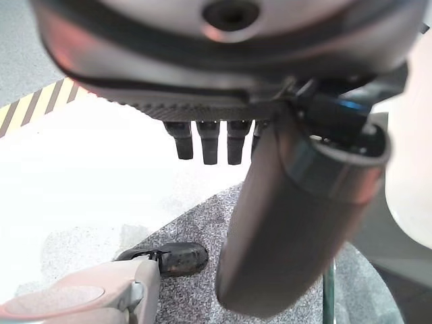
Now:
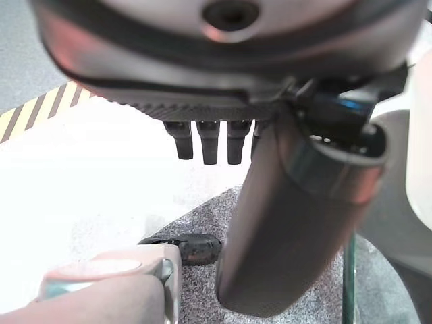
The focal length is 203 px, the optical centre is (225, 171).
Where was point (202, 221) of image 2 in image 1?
[187, 229]
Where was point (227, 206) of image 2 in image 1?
[213, 212]
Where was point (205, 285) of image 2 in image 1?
[191, 296]
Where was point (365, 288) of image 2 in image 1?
[353, 290]
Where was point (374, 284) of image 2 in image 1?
[362, 286]
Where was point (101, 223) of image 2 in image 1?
[79, 235]
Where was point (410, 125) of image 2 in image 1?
[389, 130]
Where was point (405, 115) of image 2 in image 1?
[384, 119]
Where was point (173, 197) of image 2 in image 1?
[156, 205]
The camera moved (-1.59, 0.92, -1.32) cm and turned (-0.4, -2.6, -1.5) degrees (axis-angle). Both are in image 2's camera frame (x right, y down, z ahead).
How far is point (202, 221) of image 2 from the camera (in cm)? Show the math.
In image 1: (187, 229)
Lens distortion: small
Corrected for the turn = (187, 229) rotated by (0.4, 2.6, 1.5) degrees = (195, 226)
Parallax in x = 195 - 202 = -7 px, too small to triangulate
Depth ~ 51.4 cm
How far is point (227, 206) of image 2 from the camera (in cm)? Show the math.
In image 1: (213, 212)
Lens distortion: small
Corrected for the turn = (213, 212) rotated by (0.4, 2.6, 1.5) degrees = (221, 210)
Parallax in x = 221 - 227 = -6 px, too small to triangulate
Depth ~ 53.4 cm
